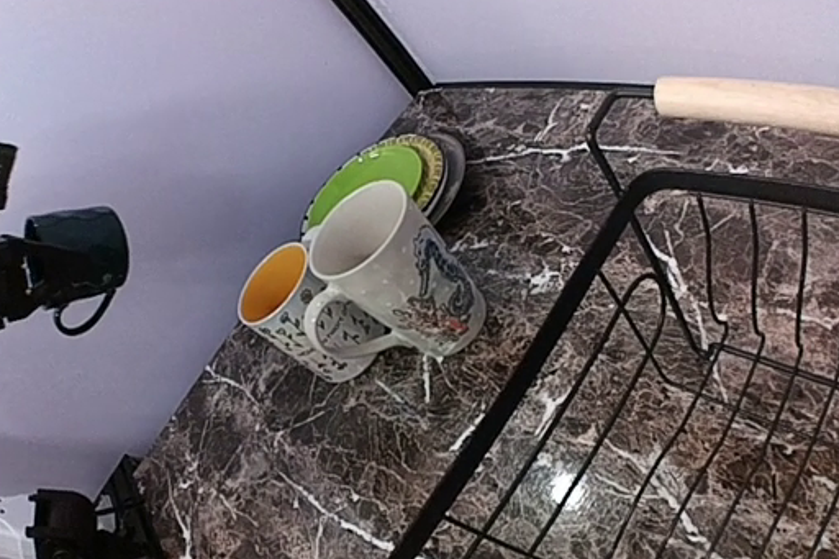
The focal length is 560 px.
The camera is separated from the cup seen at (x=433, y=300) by 42.6 cm.
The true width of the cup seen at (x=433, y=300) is 12.3 cm.
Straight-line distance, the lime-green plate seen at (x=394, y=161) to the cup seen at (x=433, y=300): 26.2 cm.
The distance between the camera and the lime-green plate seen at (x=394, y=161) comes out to 62.7 cm.
